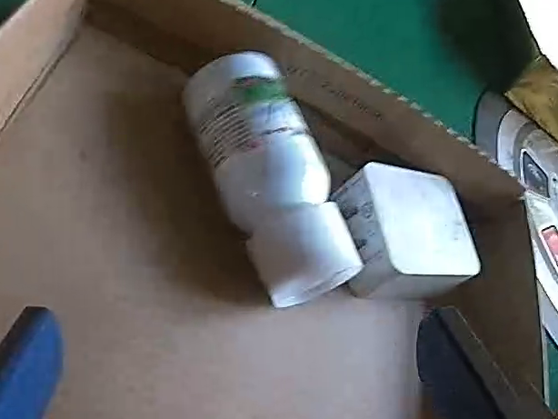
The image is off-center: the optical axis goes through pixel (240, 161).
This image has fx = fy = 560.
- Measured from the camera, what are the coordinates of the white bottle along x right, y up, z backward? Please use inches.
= [0.3, 0.0, -6.5]
